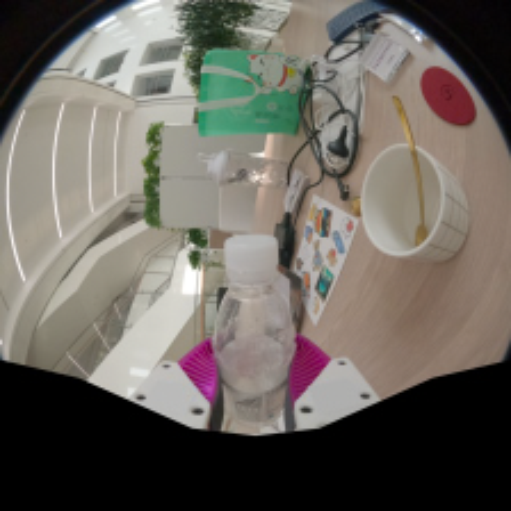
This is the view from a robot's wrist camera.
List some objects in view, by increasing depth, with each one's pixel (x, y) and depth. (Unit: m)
1. sticker sheet: [327, 236]; 0.322 m
2. black power cable: [309, 131]; 0.355 m
3. clear glass bottle: [226, 167]; 0.422 m

